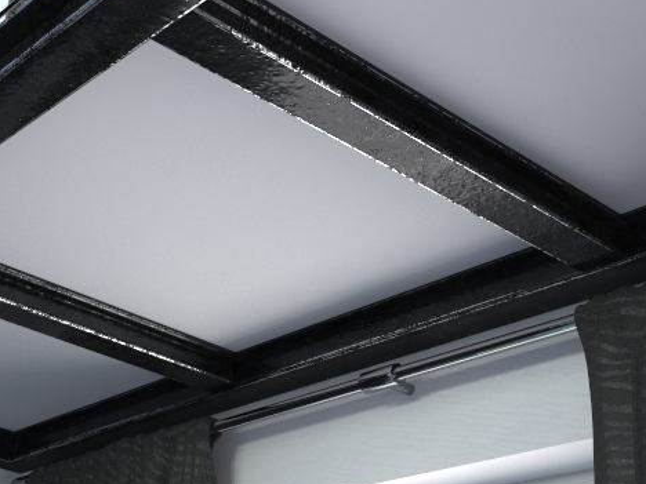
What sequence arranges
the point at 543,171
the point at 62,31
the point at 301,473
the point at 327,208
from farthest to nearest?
the point at 301,473
the point at 327,208
the point at 543,171
the point at 62,31

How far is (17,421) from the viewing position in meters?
2.91

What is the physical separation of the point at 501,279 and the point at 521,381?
0.55 ft

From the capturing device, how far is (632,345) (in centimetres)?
170

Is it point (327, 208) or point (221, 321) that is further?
point (221, 321)

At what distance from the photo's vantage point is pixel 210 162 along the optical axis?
68.7 inches

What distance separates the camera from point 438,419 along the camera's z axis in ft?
6.74

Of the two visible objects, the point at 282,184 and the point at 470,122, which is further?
the point at 282,184

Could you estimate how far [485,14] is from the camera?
1411 millimetres

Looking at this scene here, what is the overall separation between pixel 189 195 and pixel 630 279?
0.67 m

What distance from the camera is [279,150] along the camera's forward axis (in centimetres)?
171

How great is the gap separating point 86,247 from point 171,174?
0.31 m

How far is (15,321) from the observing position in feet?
7.09

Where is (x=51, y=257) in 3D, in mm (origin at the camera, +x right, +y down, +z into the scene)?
(-462, 26, 2062)

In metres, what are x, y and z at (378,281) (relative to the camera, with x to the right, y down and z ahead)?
(0.09, 0.07, 2.07)

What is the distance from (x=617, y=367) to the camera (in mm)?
1716

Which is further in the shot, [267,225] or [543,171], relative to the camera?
[267,225]

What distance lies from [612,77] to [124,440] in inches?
56.9

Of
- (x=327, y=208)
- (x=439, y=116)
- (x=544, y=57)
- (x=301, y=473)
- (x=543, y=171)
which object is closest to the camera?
(x=544, y=57)

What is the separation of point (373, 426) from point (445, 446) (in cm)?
18

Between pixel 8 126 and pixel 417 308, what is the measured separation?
0.84 m

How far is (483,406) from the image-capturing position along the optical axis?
199cm

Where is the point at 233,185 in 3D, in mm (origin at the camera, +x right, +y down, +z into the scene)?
(-132, -83, 1802)
